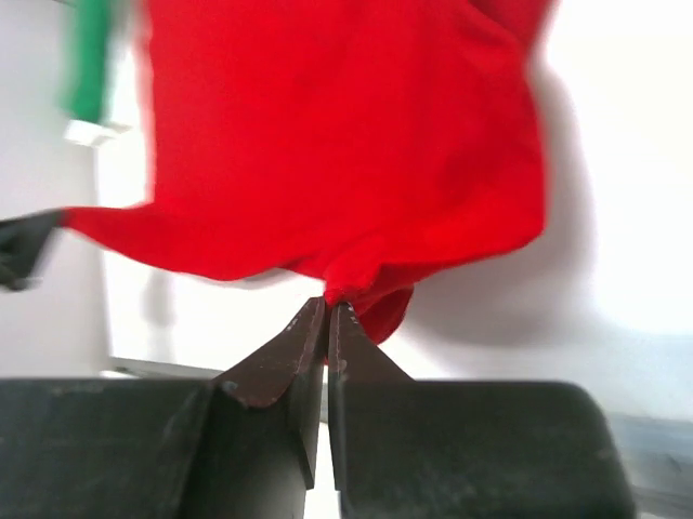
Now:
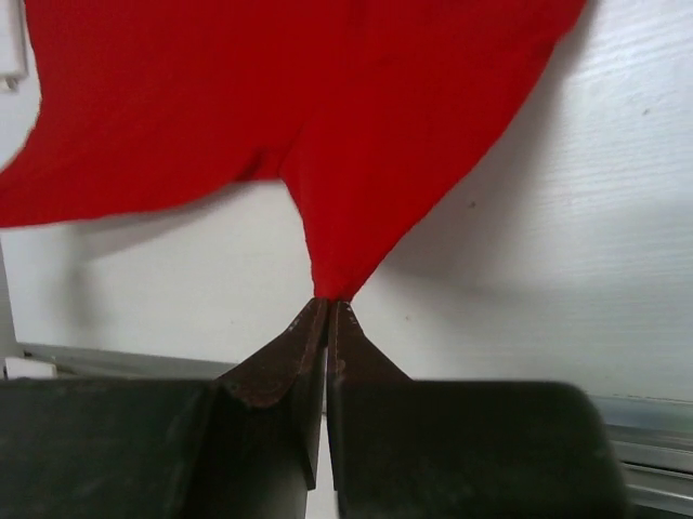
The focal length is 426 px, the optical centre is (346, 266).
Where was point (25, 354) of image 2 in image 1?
[118, 368]
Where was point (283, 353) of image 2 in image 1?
on the gripper
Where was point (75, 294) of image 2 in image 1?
[159, 311]
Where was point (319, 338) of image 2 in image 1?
on the gripper
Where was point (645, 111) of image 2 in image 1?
out of view
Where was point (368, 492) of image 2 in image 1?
on the gripper
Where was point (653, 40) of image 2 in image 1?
out of view
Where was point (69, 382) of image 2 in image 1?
on the gripper
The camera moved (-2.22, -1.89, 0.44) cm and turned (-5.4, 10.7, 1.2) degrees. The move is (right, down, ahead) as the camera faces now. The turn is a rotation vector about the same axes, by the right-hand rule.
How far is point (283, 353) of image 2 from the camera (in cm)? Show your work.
Same point in image 1: it moves with the camera, so can't triangulate
Depth by eye ≈ 9.5 cm
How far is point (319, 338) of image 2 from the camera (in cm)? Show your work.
Same point in image 1: it moves with the camera, so can't triangulate
Depth by eye ≈ 11.1 cm
